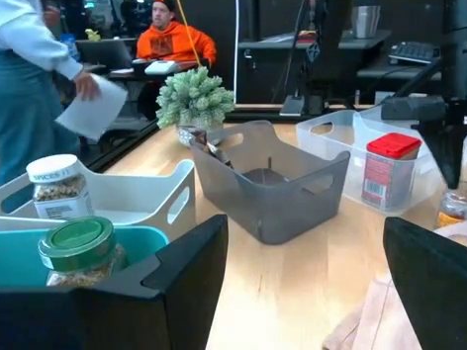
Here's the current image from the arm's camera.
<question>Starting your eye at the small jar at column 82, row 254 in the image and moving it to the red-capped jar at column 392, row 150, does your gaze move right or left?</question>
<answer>Right.</answer>
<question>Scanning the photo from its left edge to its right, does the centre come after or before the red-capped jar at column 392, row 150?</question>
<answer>Before.</answer>
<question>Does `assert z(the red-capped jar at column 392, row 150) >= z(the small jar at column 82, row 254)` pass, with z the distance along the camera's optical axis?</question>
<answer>Yes.</answer>
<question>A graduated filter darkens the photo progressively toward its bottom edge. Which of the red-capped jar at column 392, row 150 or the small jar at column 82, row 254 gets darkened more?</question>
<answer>The small jar.</answer>
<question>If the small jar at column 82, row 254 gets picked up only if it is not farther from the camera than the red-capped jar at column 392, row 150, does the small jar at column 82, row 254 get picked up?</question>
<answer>Yes.</answer>
